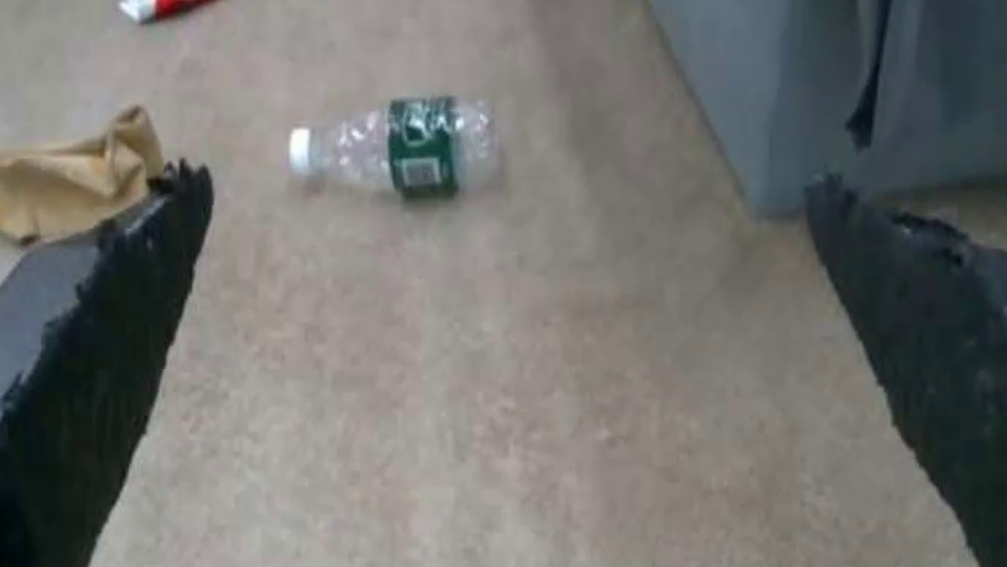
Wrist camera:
Q: real length of the bottle?
A: Maybe 17.8 centimeters.
